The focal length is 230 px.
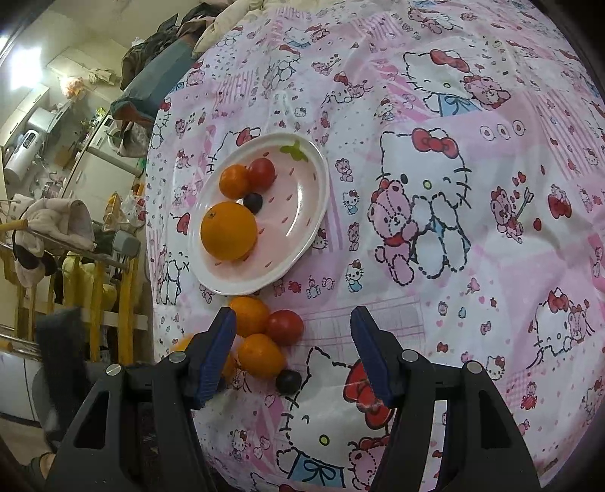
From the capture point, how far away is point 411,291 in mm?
152

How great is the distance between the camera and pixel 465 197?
0.477ft

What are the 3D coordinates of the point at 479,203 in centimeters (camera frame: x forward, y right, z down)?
(14.0, 14.9, -3.9)

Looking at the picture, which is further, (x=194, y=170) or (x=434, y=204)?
(x=194, y=170)

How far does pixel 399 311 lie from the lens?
0.154m

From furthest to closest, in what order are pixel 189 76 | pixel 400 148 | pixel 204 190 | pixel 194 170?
pixel 189 76, pixel 194 170, pixel 204 190, pixel 400 148

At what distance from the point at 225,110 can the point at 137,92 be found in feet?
0.817

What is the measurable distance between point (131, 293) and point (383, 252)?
4.900 ft

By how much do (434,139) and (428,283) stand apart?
0.125 metres

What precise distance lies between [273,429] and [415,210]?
216 mm

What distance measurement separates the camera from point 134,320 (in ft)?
3.833

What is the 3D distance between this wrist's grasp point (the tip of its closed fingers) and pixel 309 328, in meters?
0.070

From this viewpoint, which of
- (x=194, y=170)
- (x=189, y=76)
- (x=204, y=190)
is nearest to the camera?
(x=204, y=190)

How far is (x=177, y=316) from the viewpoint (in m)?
0.271

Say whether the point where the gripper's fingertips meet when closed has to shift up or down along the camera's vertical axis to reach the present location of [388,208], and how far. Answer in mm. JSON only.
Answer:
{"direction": "up", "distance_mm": 70}

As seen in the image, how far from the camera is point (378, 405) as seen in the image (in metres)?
0.127

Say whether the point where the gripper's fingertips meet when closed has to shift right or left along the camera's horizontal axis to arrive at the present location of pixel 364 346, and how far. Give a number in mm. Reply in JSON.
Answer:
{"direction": "right", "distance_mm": 30}

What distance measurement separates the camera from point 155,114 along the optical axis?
402mm

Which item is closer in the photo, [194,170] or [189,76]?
[194,170]

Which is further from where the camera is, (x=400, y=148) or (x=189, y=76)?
(x=189, y=76)

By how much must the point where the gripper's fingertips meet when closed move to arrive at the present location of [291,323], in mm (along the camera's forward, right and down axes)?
(59, -3, 23)

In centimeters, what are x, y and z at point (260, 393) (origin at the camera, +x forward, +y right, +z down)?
(19.1, -3.2, 13.4)

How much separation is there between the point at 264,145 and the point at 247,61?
1.075 feet

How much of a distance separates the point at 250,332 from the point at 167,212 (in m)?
0.252

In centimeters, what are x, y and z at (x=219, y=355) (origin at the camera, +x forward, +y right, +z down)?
(8.8, -3.1, 4.3)

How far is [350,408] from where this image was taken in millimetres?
138

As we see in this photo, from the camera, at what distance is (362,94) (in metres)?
0.227
